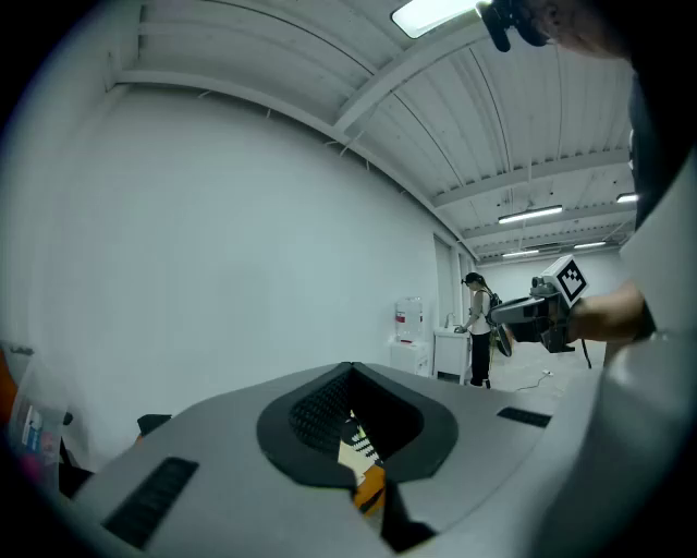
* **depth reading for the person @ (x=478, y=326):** 1.9 meters
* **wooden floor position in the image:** Not in view
